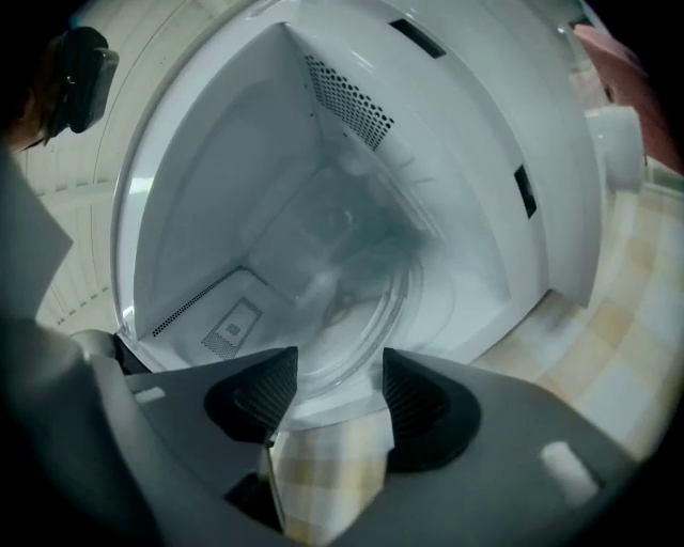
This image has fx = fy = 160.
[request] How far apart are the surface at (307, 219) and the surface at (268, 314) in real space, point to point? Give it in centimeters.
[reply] 20.5 cm.
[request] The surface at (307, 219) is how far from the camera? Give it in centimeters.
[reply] 27.7 cm.
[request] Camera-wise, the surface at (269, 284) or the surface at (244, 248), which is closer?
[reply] The surface at (244, 248).
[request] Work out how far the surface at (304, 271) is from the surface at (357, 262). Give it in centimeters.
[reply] 11.7 cm.
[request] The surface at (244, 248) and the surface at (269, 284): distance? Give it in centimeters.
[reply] 9.9 cm.
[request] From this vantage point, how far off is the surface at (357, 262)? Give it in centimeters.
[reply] 29.2 cm.
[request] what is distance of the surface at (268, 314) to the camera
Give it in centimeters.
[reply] 31.0 cm.
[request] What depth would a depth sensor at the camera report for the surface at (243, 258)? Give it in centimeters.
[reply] 28.7 cm.
